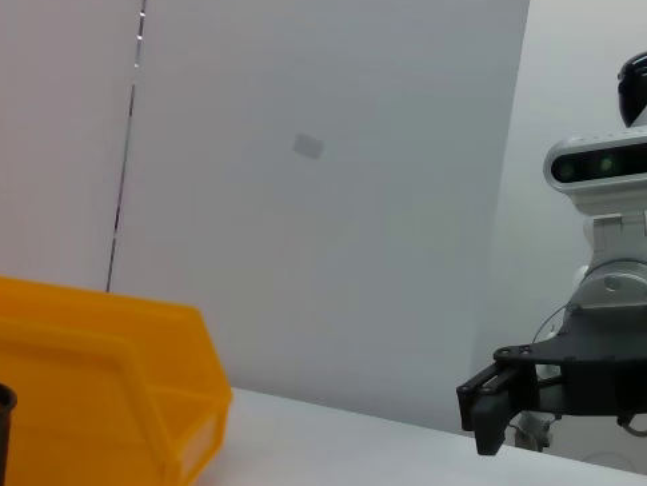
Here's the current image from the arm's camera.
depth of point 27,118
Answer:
71.1 cm
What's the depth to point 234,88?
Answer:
86.9 cm
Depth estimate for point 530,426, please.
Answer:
199.2 cm
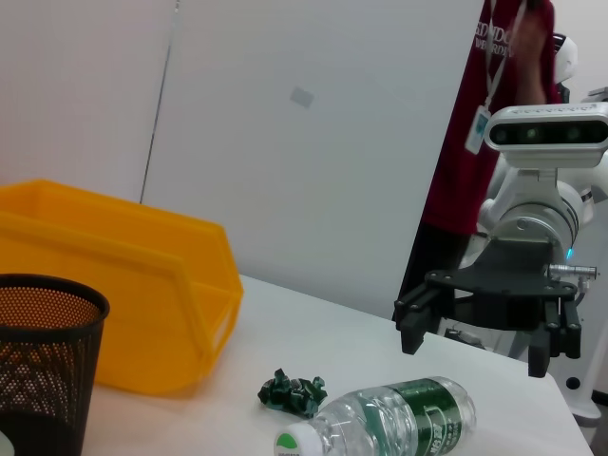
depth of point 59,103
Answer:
60.3 cm
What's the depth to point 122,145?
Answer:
75.9 cm
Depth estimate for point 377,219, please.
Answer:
81.2 cm
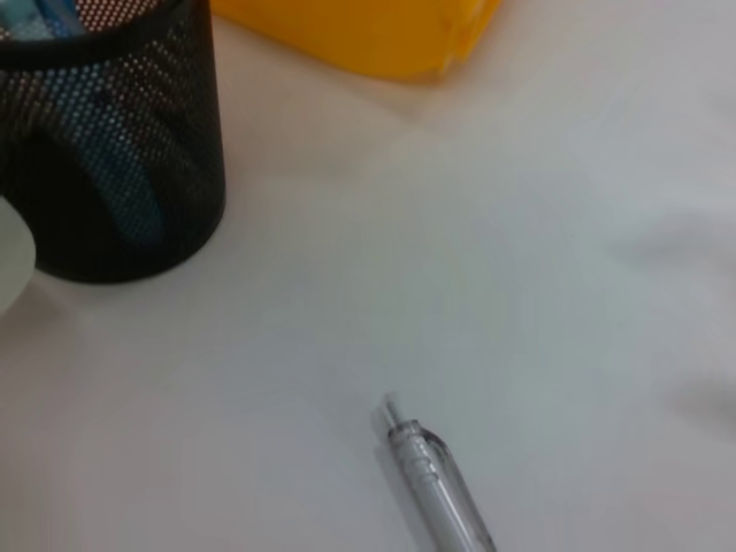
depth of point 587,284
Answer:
26.7 cm
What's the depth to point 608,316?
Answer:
26.0 cm
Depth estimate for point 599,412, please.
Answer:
23.9 cm
